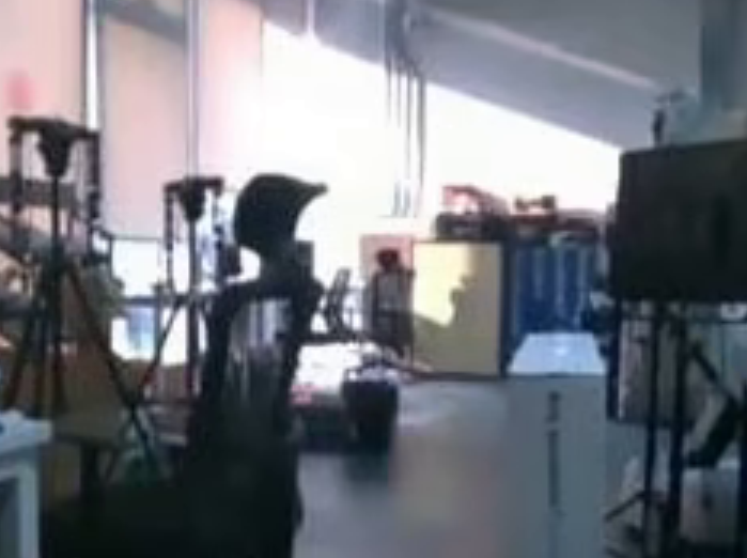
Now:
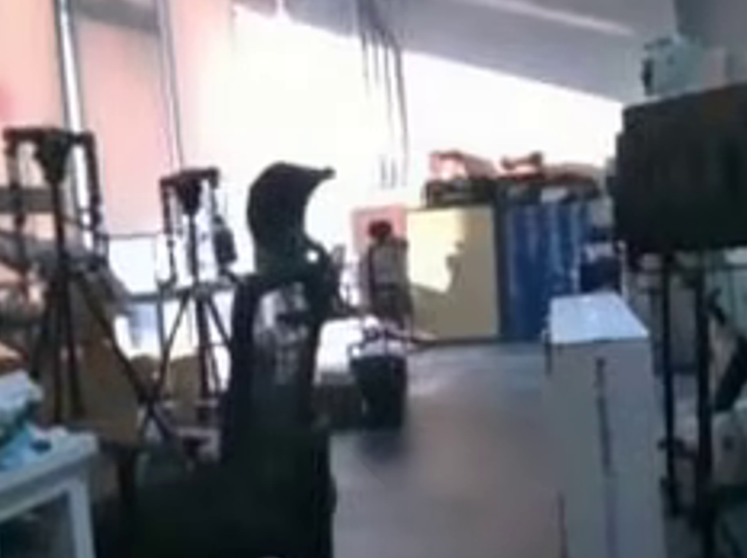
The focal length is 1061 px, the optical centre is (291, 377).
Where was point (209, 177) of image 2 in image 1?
[214, 187]
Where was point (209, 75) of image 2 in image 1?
[233, 88]
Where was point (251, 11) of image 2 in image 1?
[280, 29]
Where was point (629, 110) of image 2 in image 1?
[626, 155]
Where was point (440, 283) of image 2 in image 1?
[443, 316]
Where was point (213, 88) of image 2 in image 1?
[235, 101]
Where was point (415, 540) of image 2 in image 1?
out of view
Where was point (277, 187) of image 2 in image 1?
[268, 198]
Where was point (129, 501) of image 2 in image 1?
[91, 498]
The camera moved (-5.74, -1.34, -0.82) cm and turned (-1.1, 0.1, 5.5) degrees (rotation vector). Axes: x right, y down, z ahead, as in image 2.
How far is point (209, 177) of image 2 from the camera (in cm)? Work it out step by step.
Same point in image 1: (214, 187)
Lens distortion: small
With the camera's turn undone = (214, 187) rotated by (1.1, -0.1, -5.5) degrees = (193, 174)
Disparity in x = 193 - 209 = -16 px
Pixels from centre = 193 - 291 = -98 px
Depth = (focal length * move right - pixels from centre * move ahead) / disparity = (1061 * (-5.74) - (-98) * (-0.82)) / (-16) = (-6090.14 - 80.36) / (-16) = -6170.5 / (-16) = 385.7 cm
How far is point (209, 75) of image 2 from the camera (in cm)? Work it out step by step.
Same point in image 1: (233, 88)
Lens distortion: small
With the camera's turn undone = (233, 88) rotated by (1.1, -0.1, -5.5) degrees = (202, 73)
Disparity in x = 202 - 209 = -7 px, too small to triangulate
Estimated depth ≈ 699.4 cm
